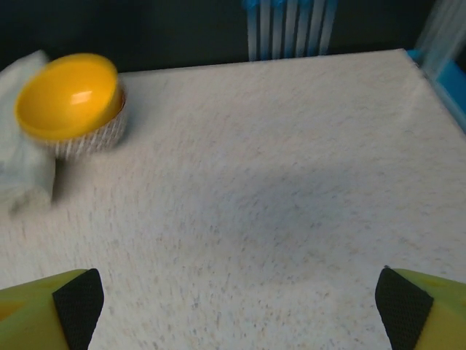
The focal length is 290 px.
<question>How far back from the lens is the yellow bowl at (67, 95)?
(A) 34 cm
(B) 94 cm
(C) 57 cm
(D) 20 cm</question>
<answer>A</answer>
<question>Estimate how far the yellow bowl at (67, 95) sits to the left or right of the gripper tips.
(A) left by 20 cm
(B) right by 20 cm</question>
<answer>A</answer>
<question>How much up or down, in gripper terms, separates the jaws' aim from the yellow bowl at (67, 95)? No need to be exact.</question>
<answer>up by 1 cm</answer>
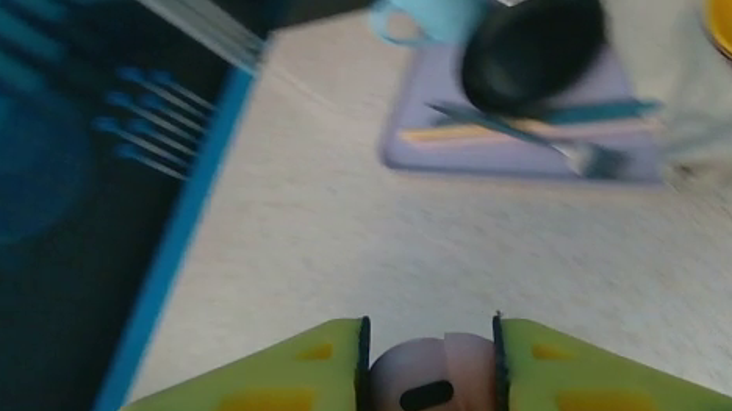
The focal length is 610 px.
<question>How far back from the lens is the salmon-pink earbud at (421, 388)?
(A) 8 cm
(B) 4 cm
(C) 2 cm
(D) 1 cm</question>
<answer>A</answer>
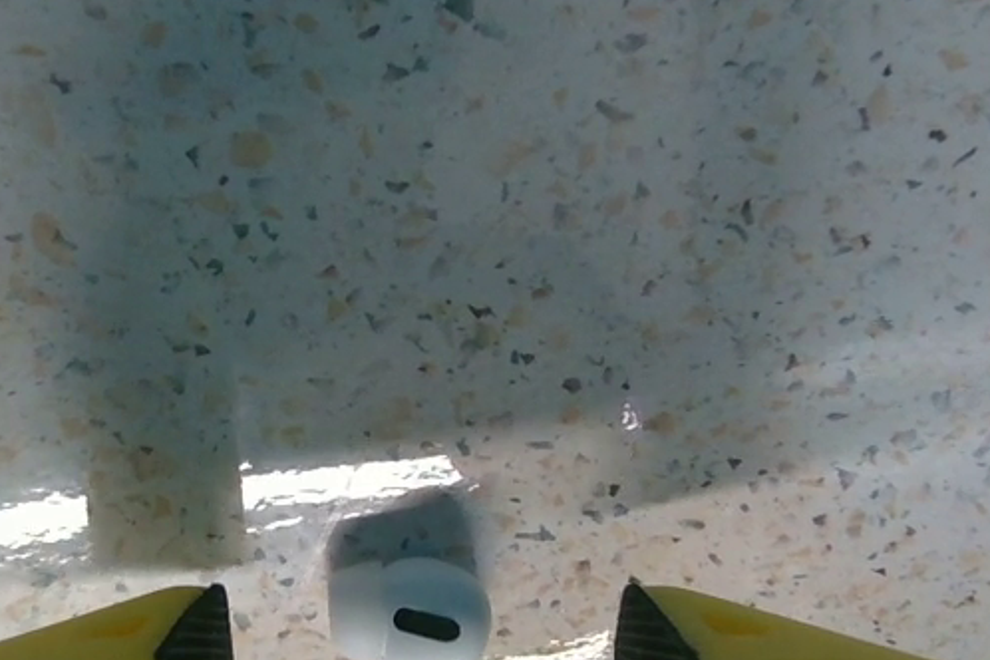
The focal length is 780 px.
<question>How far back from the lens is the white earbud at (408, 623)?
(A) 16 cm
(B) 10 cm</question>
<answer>B</answer>
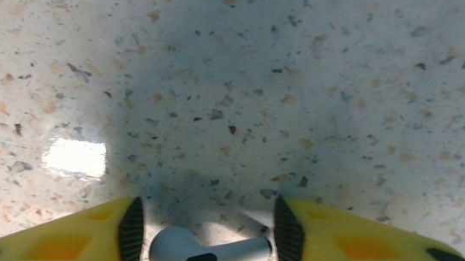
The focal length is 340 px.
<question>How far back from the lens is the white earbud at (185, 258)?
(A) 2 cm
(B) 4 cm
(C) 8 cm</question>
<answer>C</answer>
